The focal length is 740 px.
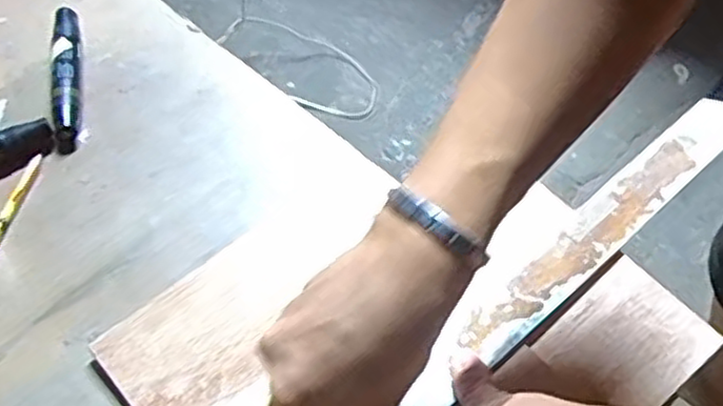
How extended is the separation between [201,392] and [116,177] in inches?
7.48

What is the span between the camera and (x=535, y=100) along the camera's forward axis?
0.331 meters

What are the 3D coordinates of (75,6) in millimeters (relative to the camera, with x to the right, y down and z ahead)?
(-254, -174, 652)

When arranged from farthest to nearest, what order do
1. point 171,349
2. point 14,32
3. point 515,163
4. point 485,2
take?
point 485,2, point 14,32, point 171,349, point 515,163

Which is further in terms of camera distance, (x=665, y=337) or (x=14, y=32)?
(x=14, y=32)

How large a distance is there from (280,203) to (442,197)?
208mm

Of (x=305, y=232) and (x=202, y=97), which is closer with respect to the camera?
(x=305, y=232)

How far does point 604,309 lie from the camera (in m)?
0.471

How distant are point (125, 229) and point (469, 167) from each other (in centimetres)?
28.9

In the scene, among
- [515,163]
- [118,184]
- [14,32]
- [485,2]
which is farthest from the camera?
[485,2]

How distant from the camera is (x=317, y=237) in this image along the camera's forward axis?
496 mm

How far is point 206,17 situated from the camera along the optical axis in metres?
1.719

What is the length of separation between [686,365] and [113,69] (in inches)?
18.83

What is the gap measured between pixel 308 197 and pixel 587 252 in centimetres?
19.2

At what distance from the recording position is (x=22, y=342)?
18.73 inches

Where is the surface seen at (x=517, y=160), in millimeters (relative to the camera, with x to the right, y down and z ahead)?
(70, -19, 329)

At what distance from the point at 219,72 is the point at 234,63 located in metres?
0.015

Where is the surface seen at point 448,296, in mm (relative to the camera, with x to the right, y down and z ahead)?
(39, 41, 328)

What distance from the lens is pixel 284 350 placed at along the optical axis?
0.346 m

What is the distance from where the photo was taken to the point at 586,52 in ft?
1.093

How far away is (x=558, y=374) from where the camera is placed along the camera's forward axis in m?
0.449

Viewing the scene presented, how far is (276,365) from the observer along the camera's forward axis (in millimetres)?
349

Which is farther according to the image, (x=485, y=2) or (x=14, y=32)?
(x=485, y=2)
